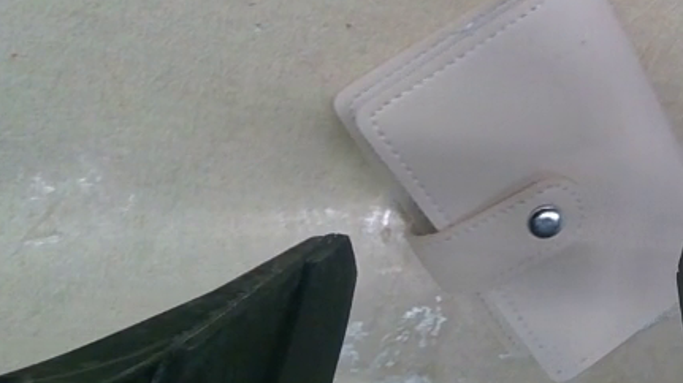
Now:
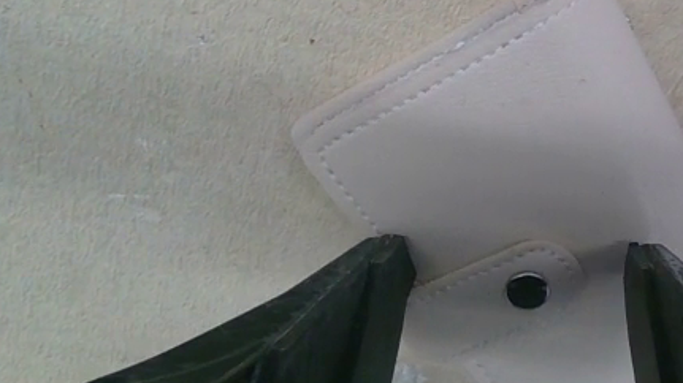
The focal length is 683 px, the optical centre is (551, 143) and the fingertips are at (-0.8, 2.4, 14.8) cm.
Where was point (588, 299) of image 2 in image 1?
[597, 226]
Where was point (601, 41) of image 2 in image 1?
[585, 16]
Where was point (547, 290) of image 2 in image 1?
[562, 220]
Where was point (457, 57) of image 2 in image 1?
[471, 33]
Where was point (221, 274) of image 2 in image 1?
[270, 231]
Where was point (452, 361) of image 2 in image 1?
[474, 293]
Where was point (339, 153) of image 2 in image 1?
[387, 116]
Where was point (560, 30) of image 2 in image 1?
[555, 10]
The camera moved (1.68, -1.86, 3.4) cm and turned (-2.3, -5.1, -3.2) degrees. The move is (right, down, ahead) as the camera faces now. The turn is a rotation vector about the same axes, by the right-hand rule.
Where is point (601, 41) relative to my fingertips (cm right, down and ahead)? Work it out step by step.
Match in image 1: (585, 16)
Lens distortion: small
Without the rotation = (585, 16) rotated by (2.3, 5.1, 3.2) degrees = (655, -10)
Parallax in x = 655 - 601 = 54 px
Pixels from centre = 655 - 551 = 104 px
Depth = (focal length * move right - pixels from centre * move ahead) / parallax = (683 * 1.68 - 104 * 3.4) / 54 = (1147.44 - 353.6) / 54 = 793.84 / 54 = 14.7 cm
Right of the camera = (x - centre x) * depth / focal length = (601 - 551) * 14.7 / 683 = 1.1 cm
Down from the camera = (y - centre y) * depth / focal length = (41 - 143) * 14.7 / 683 = -2.2 cm
Offset = (right, down, depth) - fingertips = (1.1, -2.2, 14.7) - (-0.8, 2.4, 14.8) = (1.9, -4.6, -0.1) cm
Between the fingers? no
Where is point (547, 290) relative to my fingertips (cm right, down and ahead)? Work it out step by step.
Match in image 1: (562, 220)
Lens distortion: small
Without the rotation = (562, 220) rotated by (2.3, 5.1, 3.2) degrees = (619, 195)
Parallax in y = 195 - 290 = -95 px
Pixels from centre = 195 - 143 = 52 px
Depth = (focal length * move down - pixels from centre * move ahead) / parallax = (683 * (-1.86) - 52 * 3.4) / (-95) = (-1270.38 - 176.8) / (-95) = -1447.18 / (-95) = 15.2 cm
Right of the camera = (x - centre x) * depth / focal length = (547 - 551) * 15.2 / 683 = -0.1 cm
Down from the camera = (y - centre y) * depth / focal length = (290 - 143) * 15.2 / 683 = 3.3 cm
Offset = (right, down, depth) - fingertips = (-0.1, 3.3, 15.2) - (-0.8, 2.4, 14.8) = (0.7, 0.9, 0.4) cm
Between the fingers? yes
